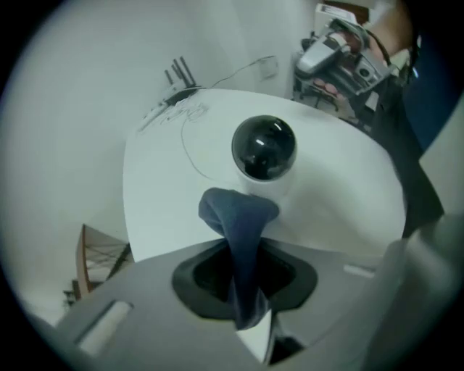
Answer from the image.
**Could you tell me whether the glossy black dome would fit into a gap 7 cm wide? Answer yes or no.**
yes

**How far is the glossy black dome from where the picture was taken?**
Looks like 8.2 cm.

